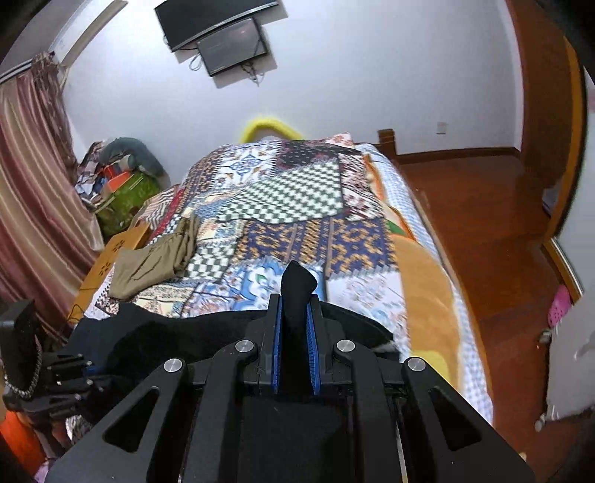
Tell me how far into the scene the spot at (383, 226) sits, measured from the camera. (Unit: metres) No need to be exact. The depth is 0.34 m.
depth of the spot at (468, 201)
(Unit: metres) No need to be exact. About 1.03 m from the camera.
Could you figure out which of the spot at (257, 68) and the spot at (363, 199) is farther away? The spot at (257, 68) is further away.
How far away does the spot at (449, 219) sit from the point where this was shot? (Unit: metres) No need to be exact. 1.00 m from the camera.
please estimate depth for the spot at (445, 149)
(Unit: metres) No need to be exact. The camera is 1.33 m from the spot at (445, 149).
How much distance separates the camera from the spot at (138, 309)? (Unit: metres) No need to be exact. About 0.32 m from the camera.
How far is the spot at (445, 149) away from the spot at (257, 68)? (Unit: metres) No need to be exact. Estimated: 1.43 m.
